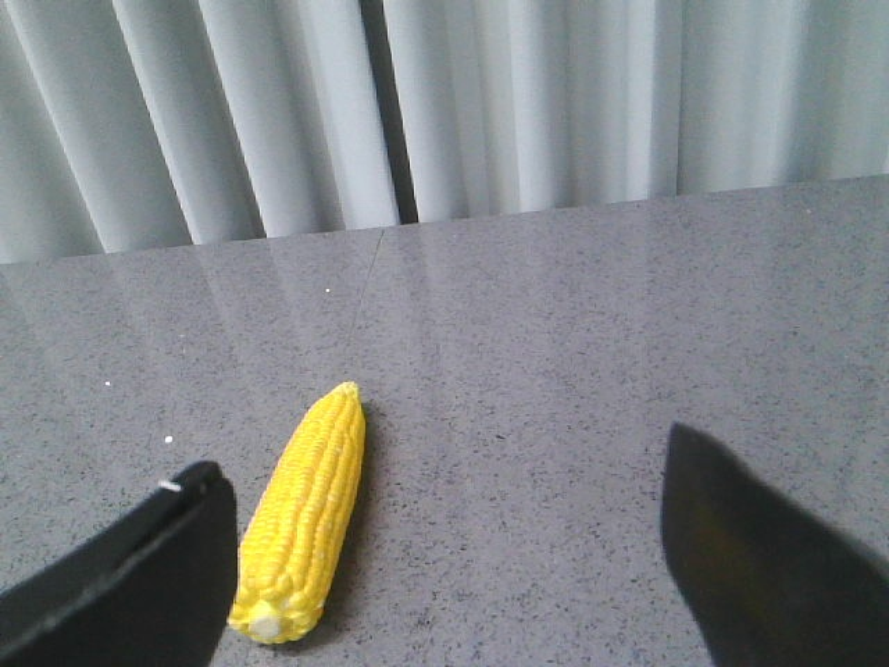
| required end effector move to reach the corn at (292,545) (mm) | left 74, down 143 and forward 167 |
